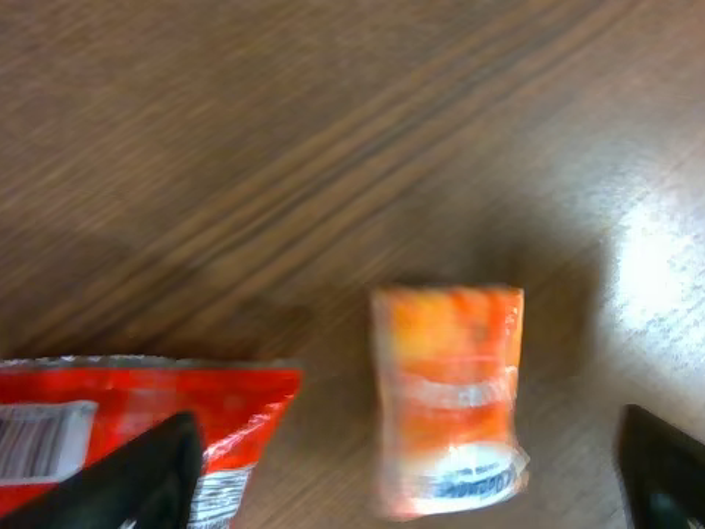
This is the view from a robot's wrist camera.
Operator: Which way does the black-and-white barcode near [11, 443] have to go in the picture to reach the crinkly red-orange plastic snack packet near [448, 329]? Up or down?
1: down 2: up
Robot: 2
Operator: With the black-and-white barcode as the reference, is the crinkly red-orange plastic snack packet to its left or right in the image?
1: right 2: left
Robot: 1
